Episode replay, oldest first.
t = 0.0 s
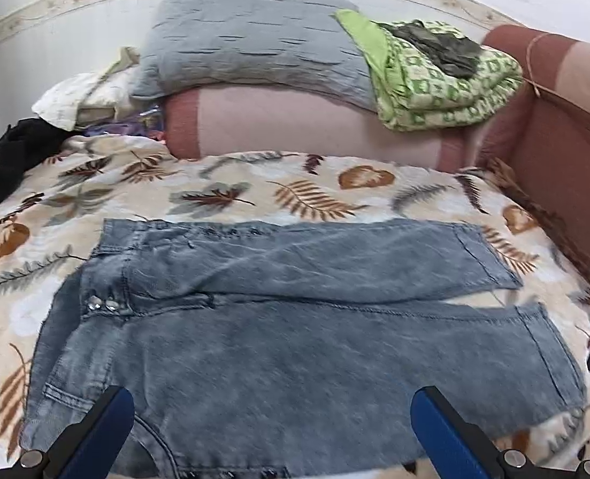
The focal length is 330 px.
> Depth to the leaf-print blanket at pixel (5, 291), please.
32.6 cm.
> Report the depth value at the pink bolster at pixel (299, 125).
76.9 cm.
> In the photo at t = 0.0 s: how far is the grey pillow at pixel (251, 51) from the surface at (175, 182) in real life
35.9 cm.
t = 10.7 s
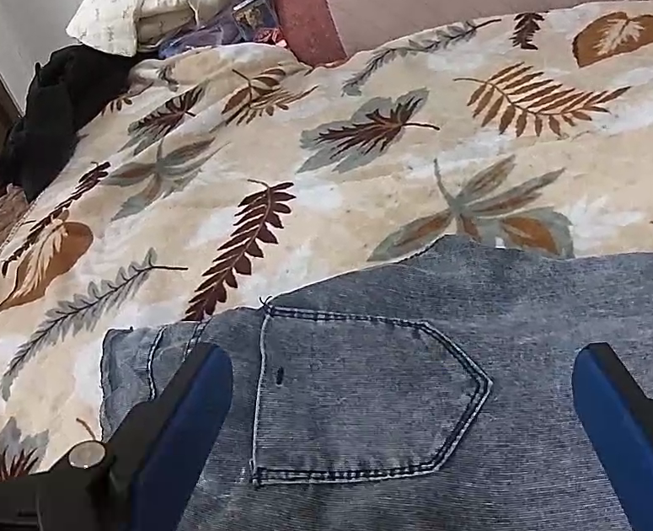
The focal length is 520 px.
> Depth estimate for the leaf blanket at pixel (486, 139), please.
45.7 cm.
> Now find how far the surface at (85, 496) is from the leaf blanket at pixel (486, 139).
45.6 cm.
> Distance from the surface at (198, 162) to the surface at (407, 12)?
36.9 cm.
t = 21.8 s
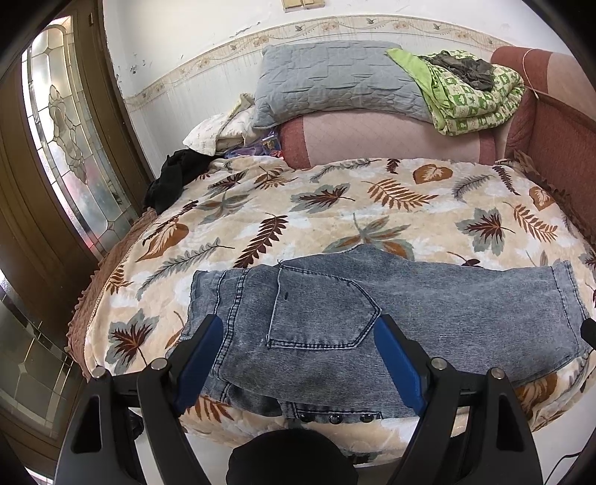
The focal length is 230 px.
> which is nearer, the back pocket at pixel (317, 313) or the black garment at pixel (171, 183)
The back pocket.
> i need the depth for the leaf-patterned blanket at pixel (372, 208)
45.6 cm.
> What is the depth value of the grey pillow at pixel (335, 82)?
55.0 cm.
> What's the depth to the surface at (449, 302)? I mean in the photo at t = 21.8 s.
24.5 cm.
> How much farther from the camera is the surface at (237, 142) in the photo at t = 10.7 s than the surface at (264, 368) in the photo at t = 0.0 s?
33.8 cm.
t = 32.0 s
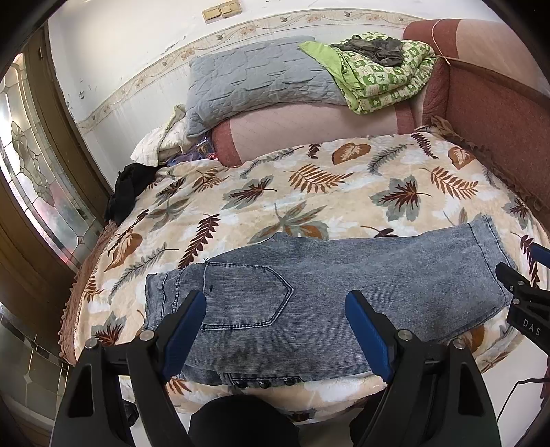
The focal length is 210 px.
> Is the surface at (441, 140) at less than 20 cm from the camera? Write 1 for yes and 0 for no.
0
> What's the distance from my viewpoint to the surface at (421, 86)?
48.1 cm.
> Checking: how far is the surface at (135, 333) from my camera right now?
30.7 cm.
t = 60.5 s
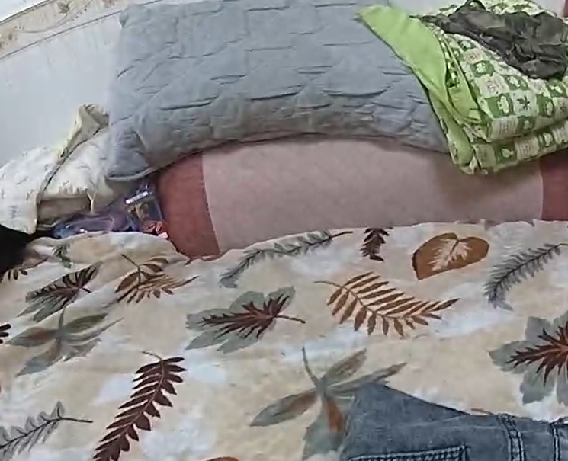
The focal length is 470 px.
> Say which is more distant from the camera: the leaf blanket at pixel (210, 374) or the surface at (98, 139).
The surface at (98, 139).
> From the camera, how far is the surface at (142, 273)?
74.6 cm.
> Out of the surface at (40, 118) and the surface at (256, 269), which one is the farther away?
The surface at (40, 118).
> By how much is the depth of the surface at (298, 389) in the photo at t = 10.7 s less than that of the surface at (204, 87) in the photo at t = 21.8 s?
53.5 cm.
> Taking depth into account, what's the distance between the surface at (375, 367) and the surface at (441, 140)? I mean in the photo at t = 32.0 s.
81.9 cm.
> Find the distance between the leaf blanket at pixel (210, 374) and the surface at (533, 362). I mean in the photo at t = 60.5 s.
36.7 cm.
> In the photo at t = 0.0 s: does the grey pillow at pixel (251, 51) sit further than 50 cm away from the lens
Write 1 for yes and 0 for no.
1
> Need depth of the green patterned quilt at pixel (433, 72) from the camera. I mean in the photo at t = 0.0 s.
65.0 cm.
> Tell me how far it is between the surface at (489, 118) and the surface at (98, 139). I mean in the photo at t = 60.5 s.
70.8 cm.
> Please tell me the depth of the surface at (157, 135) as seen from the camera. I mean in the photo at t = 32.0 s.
71.3 cm.
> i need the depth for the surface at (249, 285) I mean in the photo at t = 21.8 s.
27.3 cm.
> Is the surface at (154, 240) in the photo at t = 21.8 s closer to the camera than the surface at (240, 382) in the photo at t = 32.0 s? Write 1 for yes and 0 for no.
0
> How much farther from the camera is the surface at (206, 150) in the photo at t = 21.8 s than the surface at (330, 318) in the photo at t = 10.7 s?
43.0 cm.
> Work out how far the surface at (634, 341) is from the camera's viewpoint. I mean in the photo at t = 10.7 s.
25.6 cm.
